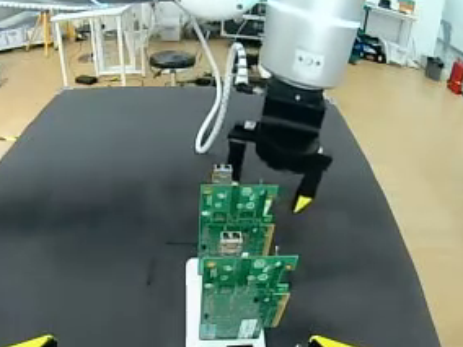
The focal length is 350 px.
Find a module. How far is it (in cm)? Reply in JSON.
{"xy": [243, 289], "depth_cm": 25.3}
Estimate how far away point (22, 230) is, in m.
0.440
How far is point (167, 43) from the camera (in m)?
3.357
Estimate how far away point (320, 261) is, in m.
0.407
